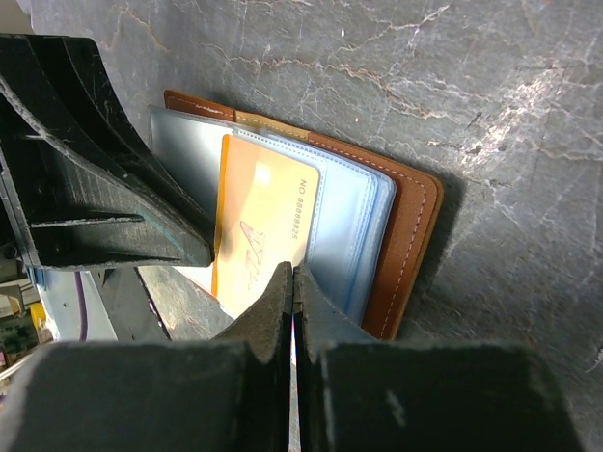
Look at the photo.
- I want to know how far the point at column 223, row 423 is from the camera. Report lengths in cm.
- 3.0 cm.
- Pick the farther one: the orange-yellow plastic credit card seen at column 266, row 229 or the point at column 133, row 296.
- The point at column 133, row 296.
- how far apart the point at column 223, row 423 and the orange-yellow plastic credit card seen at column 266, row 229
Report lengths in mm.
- 130 mm.
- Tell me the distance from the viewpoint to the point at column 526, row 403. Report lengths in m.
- 0.031 m.
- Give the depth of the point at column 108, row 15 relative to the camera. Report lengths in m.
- 0.273 m.
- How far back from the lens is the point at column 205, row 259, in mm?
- 174 mm.
